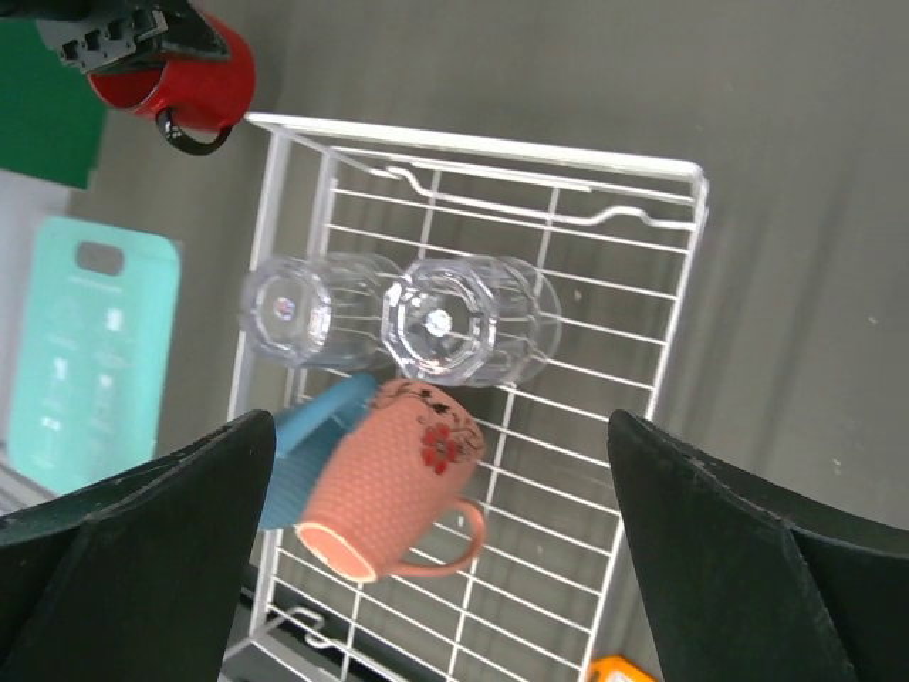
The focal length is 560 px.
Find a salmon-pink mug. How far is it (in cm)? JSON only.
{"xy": [395, 475], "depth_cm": 30.2}
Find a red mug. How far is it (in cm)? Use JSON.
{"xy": [188, 93], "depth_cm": 38.6}
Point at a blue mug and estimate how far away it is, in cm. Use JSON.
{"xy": [310, 429], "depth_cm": 33.8}
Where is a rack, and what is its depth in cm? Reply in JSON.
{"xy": [611, 223], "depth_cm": 36.8}
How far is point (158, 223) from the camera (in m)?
0.555
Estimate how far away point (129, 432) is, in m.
0.570
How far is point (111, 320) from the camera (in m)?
0.583
